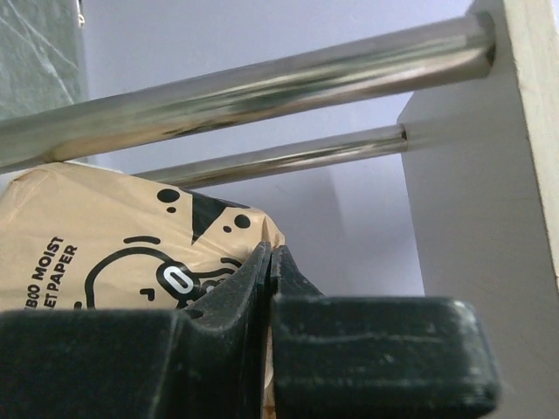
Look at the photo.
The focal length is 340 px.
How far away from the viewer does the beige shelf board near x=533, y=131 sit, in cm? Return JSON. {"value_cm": 11.6}
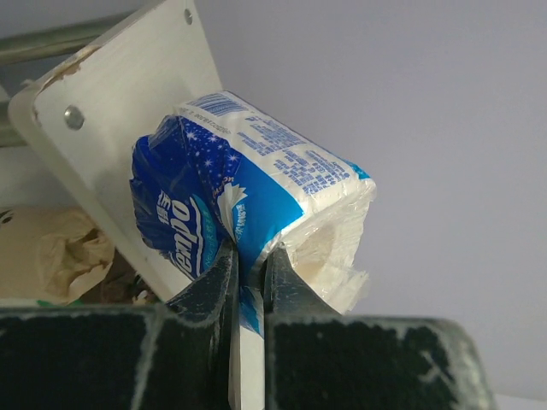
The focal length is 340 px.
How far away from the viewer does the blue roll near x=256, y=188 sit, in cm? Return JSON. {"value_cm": 12.7}
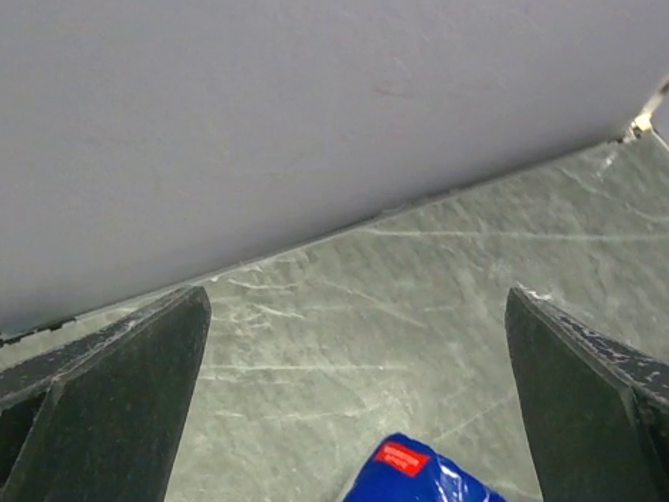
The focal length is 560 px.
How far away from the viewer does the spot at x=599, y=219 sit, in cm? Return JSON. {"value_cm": 54.3}
